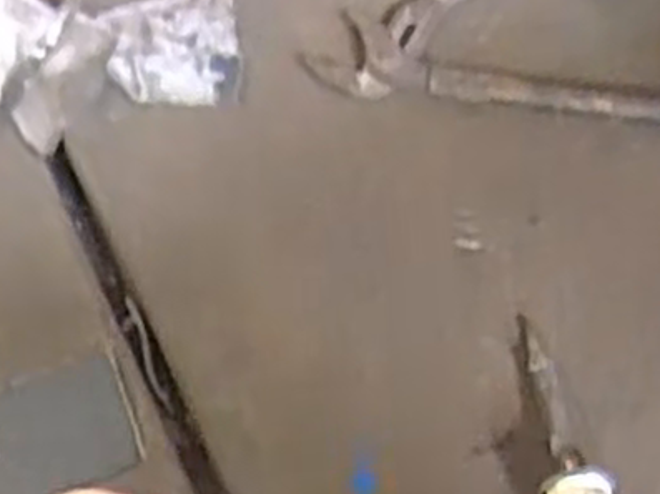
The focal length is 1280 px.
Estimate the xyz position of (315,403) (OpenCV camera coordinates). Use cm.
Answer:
(-0.8, 8.0, 65.4)

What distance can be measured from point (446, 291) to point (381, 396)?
6.9 cm

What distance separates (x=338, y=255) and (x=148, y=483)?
16.0 centimetres

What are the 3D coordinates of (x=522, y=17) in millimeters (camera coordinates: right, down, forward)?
(115, -136, 775)

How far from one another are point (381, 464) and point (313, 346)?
0.072 meters

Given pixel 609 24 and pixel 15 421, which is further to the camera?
pixel 609 24

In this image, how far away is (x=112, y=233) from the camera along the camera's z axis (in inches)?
28.29

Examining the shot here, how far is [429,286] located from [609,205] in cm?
10.6

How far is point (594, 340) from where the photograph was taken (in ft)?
2.167

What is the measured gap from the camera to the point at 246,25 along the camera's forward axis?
30.98 inches

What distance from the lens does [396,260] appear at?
69.4 cm

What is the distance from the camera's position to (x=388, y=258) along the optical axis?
694 mm

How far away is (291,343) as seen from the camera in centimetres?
66.9

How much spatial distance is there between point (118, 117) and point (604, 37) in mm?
289

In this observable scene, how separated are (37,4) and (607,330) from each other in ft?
1.283

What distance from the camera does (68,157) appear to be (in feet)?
2.441

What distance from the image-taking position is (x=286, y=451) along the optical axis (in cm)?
64.5

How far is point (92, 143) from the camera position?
746 millimetres

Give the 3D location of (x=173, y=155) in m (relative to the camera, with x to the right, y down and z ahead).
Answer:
(-0.090, -0.053, 0.740)
